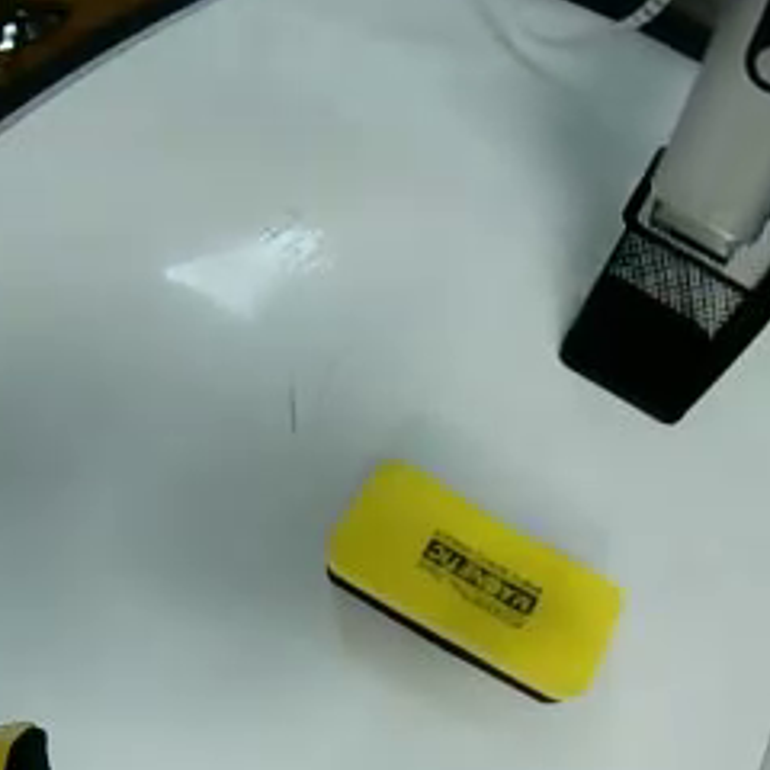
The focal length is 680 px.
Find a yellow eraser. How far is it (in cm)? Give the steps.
Position in the image: (495, 595)
Edges: (349, 510), (598, 656)
Apparent size = √((598 − 349)² + (656 − 510)²) = 289 px
Physical size ≈ 10.7 cm
Depth = focal length × physical size ÷ apparent size = 680 × 10.7 ÷ 289 = 25.2 cm
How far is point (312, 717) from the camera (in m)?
0.235
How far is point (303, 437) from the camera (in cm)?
28.9
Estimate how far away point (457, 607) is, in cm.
23.7
